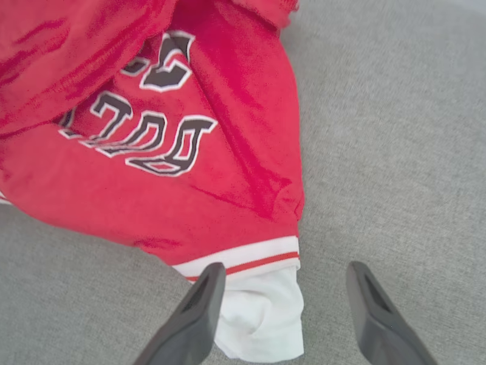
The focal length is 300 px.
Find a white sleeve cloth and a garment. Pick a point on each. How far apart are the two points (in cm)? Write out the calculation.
White sleeve cloth: at (258, 336), depth: about 17.4 cm
Garment: at (158, 169), depth: about 20.3 cm
Gap across the image: about 12.2 cm
Depth gap = 20.3 - 17.4 = 2.9 cm
Total distance = sqrt(gap across the image^2 + depth gap^2) = sqrt(12.2^2 + 2.9^2) = 12.5 cm
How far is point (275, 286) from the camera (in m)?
0.178
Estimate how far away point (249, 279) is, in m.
0.178
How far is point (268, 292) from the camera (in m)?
0.177
